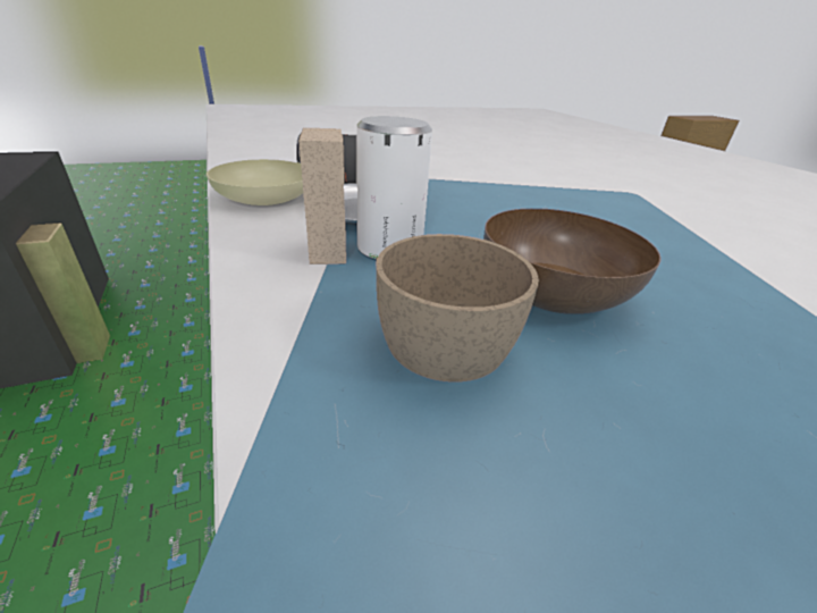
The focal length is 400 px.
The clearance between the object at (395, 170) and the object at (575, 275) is 60 mm.
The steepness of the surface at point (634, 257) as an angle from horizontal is 74°.
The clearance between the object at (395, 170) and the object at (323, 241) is 13 mm.
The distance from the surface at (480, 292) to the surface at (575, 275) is 69 mm.
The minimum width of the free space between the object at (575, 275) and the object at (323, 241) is 123 mm.
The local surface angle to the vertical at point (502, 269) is 2°.
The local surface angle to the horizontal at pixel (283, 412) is 0°.
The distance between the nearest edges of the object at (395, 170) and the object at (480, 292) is 70 mm.
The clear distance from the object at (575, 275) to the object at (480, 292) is 14 mm.
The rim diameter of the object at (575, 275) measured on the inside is 139 mm.
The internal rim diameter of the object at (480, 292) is 96 mm.
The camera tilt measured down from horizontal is 33°.
